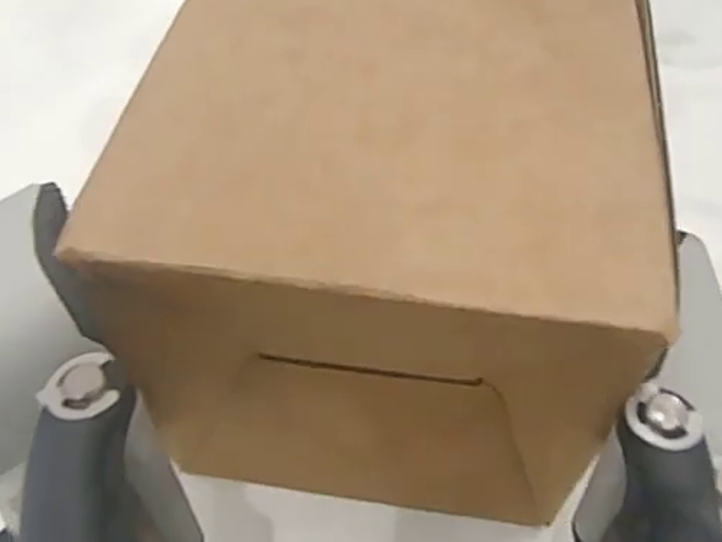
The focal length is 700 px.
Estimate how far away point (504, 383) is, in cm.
10.2
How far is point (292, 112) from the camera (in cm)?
10.8
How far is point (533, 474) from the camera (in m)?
0.124
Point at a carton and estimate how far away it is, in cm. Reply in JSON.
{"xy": [383, 181], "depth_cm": 10.0}
